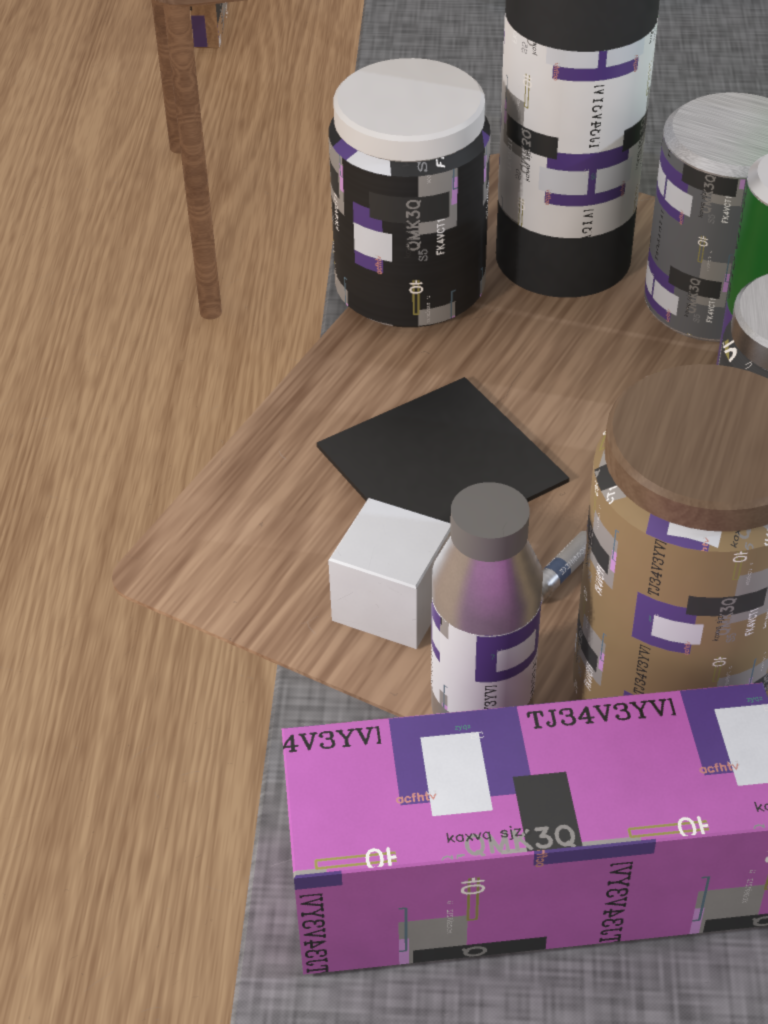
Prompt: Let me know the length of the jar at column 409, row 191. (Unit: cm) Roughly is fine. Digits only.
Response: 14

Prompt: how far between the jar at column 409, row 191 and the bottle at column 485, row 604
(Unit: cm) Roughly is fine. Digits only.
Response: 27

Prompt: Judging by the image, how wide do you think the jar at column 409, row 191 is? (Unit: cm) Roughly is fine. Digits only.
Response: 8

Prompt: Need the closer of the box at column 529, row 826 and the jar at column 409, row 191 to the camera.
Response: box

